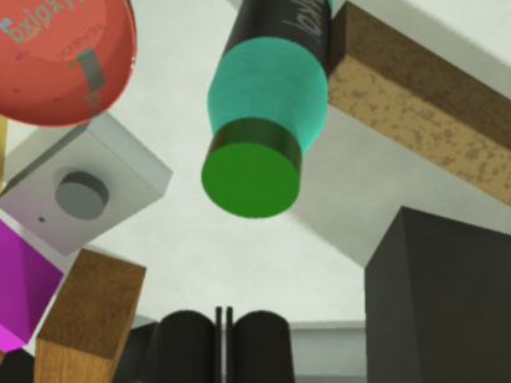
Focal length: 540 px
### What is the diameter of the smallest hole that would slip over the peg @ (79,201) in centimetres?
3.1 cm

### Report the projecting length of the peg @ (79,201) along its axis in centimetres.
1.0 cm

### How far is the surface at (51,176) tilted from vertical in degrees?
90°

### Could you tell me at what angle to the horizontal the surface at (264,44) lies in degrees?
90°

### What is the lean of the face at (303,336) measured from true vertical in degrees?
0°

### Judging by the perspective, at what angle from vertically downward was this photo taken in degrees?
42°

